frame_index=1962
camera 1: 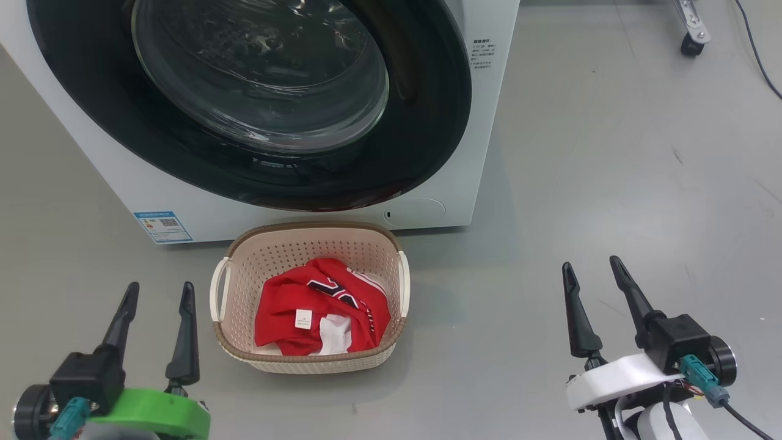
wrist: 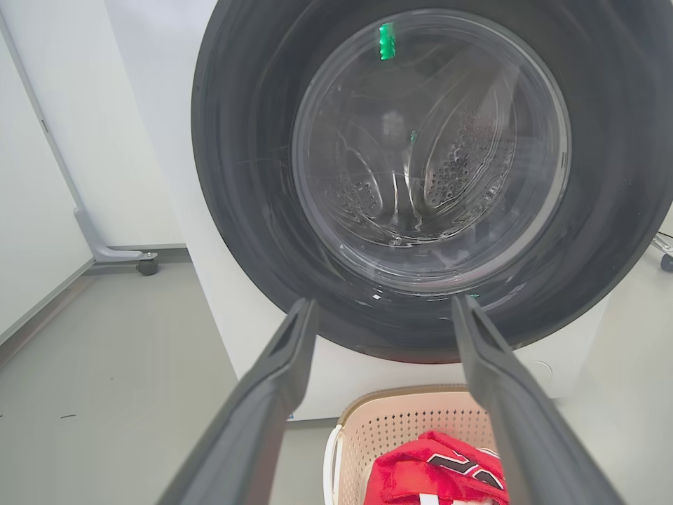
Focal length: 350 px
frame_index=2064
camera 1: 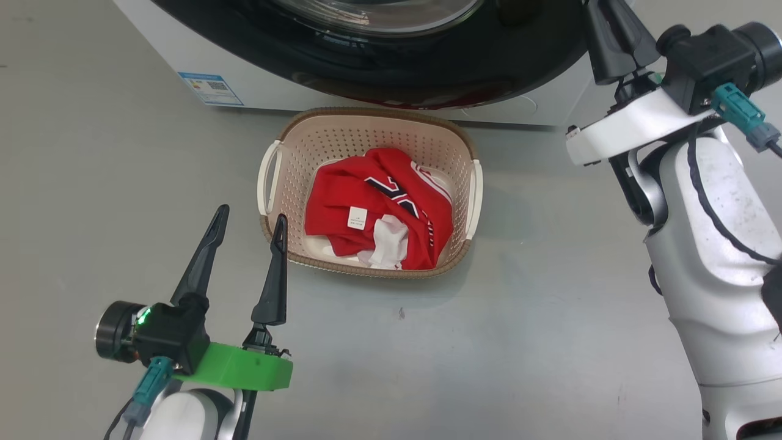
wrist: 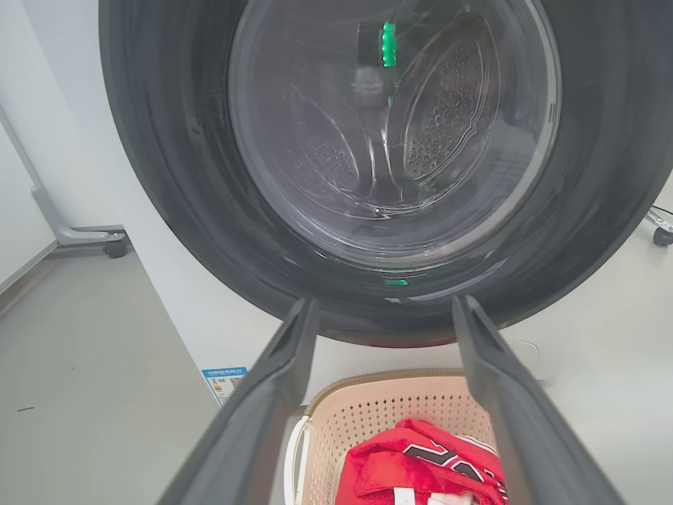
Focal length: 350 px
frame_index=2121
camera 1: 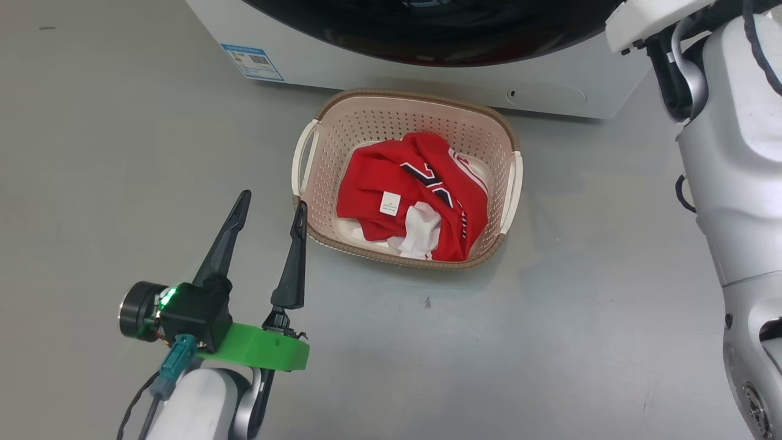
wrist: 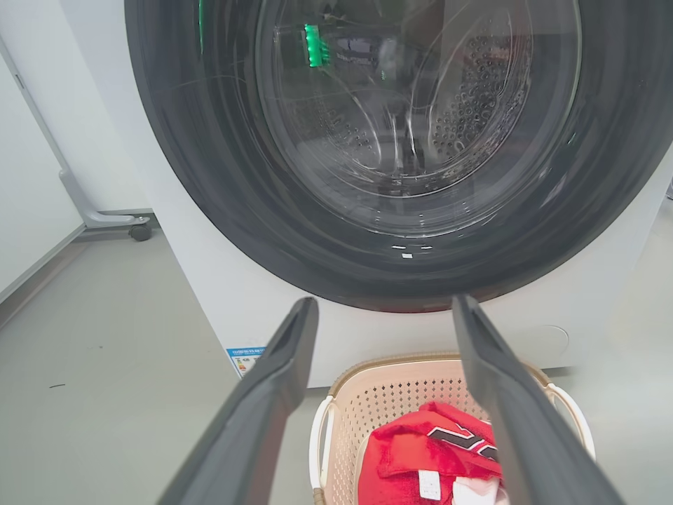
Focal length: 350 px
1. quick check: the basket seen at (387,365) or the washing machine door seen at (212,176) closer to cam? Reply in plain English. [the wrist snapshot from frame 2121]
The washing machine door is closer.
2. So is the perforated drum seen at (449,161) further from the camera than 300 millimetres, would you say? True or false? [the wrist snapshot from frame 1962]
true
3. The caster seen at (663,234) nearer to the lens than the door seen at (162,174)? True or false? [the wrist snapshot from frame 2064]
false
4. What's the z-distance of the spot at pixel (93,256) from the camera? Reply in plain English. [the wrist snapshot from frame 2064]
About 1046 millimetres.
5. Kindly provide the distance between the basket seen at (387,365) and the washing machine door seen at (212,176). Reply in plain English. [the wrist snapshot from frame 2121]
~311 millimetres
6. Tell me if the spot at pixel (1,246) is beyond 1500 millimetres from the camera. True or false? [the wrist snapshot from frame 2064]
false
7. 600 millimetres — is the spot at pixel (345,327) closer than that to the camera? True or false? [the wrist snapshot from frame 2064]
true
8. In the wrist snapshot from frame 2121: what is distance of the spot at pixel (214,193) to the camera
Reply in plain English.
The spot at pixel (214,193) sits about 347 millimetres away.
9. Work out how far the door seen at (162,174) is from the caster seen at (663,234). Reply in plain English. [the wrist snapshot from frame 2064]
roughly 1202 millimetres
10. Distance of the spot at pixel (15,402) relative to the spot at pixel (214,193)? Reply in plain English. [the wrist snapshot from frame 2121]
Looks like 635 millimetres.
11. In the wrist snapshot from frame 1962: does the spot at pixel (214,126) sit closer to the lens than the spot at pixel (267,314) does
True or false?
true
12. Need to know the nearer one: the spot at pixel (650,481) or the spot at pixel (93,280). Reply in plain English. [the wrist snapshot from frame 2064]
The spot at pixel (650,481) is nearer the lens.
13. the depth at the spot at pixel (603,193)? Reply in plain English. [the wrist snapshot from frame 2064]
Close to 275 millimetres.
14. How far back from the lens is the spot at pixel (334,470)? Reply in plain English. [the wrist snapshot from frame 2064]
Roughly 461 millimetres.
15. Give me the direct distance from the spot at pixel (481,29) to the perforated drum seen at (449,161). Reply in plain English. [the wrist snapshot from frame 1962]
Best guess: 148 millimetres.
